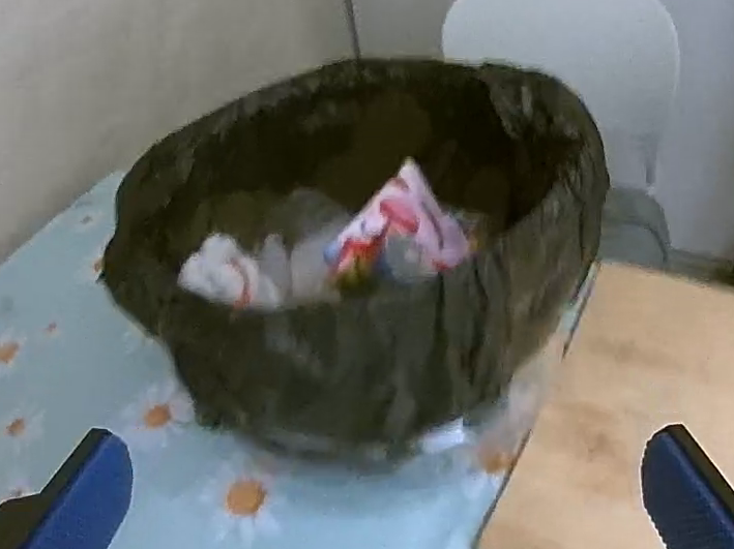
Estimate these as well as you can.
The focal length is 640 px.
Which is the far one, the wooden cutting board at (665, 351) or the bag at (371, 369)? The wooden cutting board is farther.
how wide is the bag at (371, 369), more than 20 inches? nope
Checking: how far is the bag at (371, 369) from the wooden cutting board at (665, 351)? Just about 9.7 inches.
